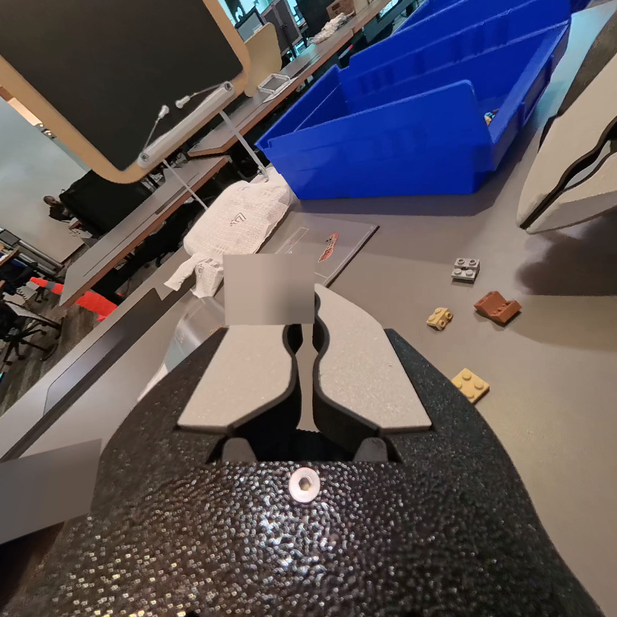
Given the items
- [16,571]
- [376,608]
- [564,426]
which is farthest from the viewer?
[16,571]

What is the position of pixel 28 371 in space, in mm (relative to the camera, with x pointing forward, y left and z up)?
(3161, 3420, -775)

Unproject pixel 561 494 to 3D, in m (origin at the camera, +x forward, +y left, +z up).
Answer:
(0.122, -0.119, -0.088)

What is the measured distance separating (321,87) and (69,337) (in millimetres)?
4064

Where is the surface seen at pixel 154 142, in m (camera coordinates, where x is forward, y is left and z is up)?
(0.434, 0.258, 0.278)

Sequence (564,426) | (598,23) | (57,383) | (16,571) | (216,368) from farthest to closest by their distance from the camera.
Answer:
(57,383) > (598,23) > (16,571) > (564,426) > (216,368)

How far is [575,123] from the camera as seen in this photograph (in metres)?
0.135

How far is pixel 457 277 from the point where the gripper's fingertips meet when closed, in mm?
137

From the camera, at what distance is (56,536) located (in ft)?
0.827

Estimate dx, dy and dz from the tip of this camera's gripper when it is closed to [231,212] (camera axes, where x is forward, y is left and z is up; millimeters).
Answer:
(321, 137, 161)

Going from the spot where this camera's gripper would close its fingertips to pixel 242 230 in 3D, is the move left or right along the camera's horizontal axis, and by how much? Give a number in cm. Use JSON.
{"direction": "left", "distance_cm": 10.6}

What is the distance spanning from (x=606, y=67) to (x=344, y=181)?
237 millimetres

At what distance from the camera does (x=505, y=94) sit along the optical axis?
1.045 feet

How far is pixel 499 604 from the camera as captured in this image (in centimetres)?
3.7

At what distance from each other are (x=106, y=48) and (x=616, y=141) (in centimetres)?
61.8

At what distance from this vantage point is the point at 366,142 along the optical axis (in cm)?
26.7

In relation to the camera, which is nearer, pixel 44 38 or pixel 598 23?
pixel 598 23

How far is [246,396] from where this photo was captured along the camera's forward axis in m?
0.069

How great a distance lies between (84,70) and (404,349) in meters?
0.604

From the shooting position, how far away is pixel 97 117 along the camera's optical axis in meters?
0.408

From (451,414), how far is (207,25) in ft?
2.109

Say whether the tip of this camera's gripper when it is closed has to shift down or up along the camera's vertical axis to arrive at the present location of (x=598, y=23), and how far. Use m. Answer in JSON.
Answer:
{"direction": "up", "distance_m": 0.340}

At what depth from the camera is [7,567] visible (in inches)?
10.24

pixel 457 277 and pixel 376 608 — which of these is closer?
pixel 376 608

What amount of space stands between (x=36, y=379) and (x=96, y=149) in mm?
3798

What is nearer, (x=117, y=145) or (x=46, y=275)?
(x=117, y=145)

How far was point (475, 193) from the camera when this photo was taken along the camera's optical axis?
25.6 cm
